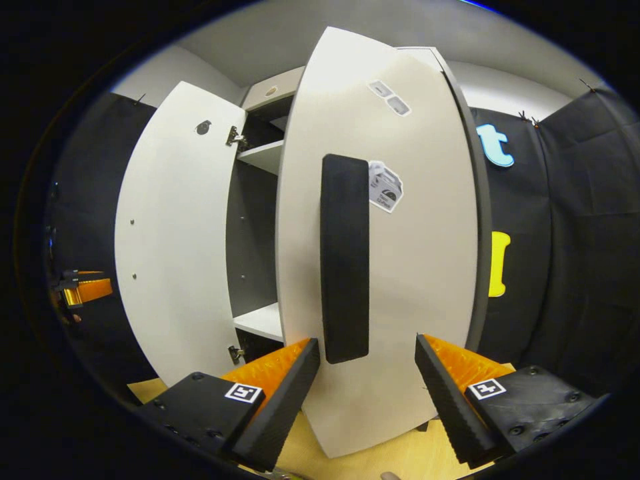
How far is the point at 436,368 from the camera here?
3.22 inches

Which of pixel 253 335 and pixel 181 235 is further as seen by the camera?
pixel 253 335

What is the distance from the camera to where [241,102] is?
0.474 metres

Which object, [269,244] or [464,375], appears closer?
[464,375]

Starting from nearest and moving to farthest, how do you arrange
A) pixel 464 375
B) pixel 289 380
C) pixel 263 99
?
pixel 464 375 < pixel 289 380 < pixel 263 99

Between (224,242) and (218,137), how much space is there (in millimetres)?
281

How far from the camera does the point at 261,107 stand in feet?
1.504

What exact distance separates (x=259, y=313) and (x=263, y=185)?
39.4 cm

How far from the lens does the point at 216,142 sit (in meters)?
0.407

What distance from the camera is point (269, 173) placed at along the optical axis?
1.985 ft

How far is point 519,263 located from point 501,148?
62.0 cm

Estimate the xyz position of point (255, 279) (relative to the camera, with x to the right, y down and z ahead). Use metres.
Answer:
(-0.178, 0.116, 0.552)

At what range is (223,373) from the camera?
378mm

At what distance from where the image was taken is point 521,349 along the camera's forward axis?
1.686 ft

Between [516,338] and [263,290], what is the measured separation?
1064mm

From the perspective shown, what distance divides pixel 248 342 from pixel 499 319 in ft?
3.051

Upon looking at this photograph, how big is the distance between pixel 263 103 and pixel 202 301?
0.553 meters

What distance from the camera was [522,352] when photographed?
0.507 m

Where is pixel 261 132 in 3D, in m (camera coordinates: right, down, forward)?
(-0.191, -0.359, 0.546)

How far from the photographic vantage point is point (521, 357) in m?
0.504

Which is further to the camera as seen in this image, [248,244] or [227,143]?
[248,244]

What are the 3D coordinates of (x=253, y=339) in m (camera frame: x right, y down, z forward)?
(-0.195, 0.300, 0.505)

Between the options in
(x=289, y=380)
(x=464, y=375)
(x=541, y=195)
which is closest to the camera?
(x=464, y=375)
